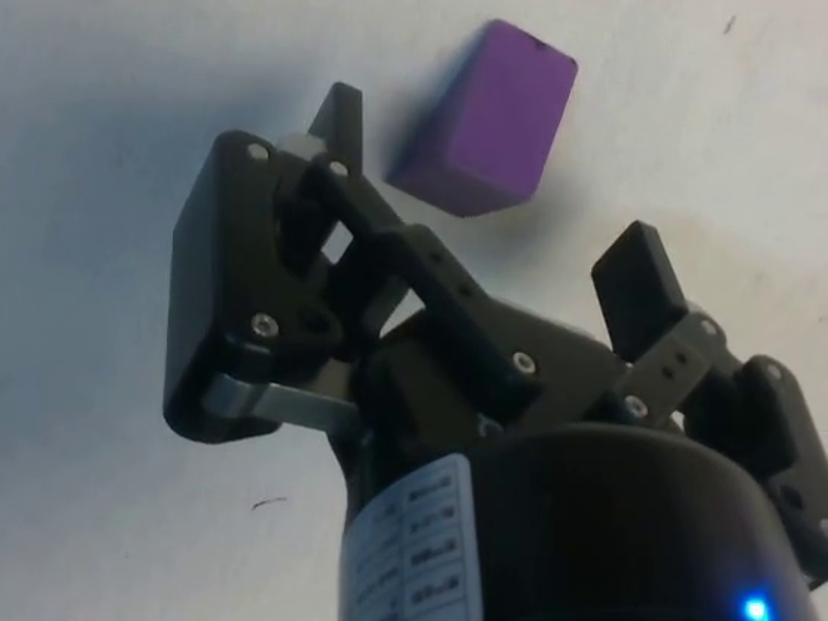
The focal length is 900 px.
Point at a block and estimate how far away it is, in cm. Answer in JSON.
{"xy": [489, 116], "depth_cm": 23.8}
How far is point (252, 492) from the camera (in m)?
0.370
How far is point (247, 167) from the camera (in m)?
0.178
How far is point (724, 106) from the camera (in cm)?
26.1
